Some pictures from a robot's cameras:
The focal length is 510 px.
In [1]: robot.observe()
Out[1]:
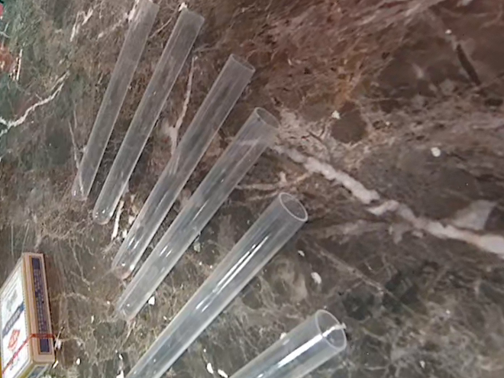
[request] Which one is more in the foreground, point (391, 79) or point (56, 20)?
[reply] point (391, 79)
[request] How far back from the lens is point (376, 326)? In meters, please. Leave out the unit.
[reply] 0.206
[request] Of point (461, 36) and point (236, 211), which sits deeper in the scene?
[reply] point (236, 211)
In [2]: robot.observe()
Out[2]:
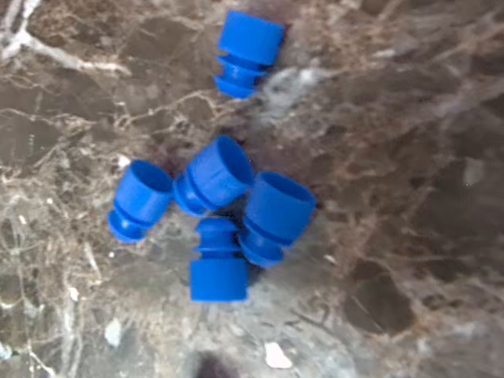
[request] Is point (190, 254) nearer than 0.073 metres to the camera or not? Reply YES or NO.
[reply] NO
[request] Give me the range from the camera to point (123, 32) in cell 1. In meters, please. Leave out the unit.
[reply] 0.381
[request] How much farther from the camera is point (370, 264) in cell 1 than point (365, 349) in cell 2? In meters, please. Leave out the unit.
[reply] 0.068
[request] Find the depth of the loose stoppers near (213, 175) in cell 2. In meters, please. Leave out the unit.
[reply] 0.134
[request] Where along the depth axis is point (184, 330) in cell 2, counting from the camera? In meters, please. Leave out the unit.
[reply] 0.156
